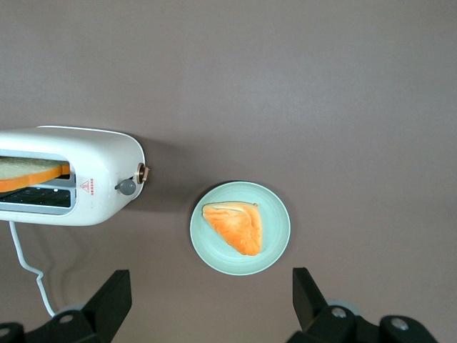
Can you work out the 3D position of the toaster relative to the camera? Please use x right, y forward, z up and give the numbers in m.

(-0.175, 0.387, -0.007)

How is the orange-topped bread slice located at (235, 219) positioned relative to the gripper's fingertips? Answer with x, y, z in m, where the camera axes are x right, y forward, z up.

(0.018, 0.368, -0.037)

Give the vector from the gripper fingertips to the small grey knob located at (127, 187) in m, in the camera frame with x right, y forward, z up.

(-0.142, 0.246, 0.031)

